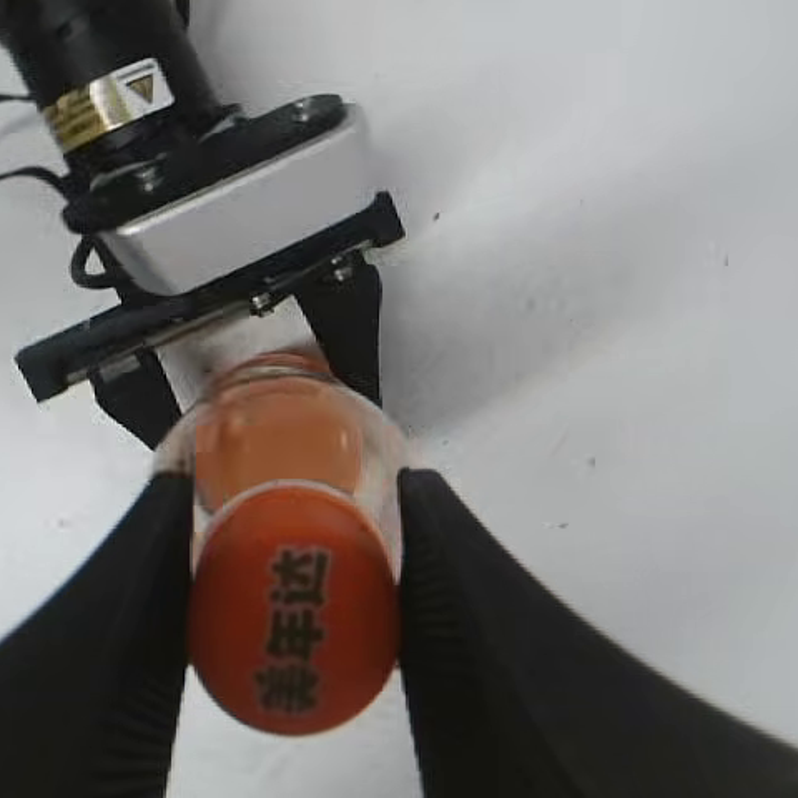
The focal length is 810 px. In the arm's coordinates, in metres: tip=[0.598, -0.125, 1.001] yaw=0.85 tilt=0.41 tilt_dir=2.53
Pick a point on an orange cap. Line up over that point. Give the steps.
Orange cap: at (295, 629)
Going straight down, the gripper lands at: (298, 539)
Offset right in the image ~ 0.001 m
Offset up in the image ~ -0.007 m
Image right, in the arm's axes = (cos(yaw), sin(yaw)) = (cos(0.85), sin(0.85)) = (0.660, 0.751)
Image up, in the arm's axes = (-sin(yaw), cos(yaw)) = (-0.751, 0.660)
Move = offset right * image right + offset up * image up = 0.001 * (0.660, 0.751) + (-0.007) * (-0.751, 0.660) = (0.006, -0.004) m
New position = tip + move = (0.598, -0.125) + (0.006, -0.004) = (0.604, -0.129) m
Distance to move = sqrt(0.006**2 + (-0.004)**2) = 0.007 m
Lined up before the move (within 0.02 m)? 0.007 < 0.02, so yes
